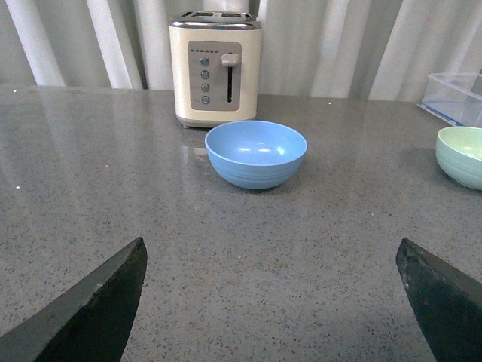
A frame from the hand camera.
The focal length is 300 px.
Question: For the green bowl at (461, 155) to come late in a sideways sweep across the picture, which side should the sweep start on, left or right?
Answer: left

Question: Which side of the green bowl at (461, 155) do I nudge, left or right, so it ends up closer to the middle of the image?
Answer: right

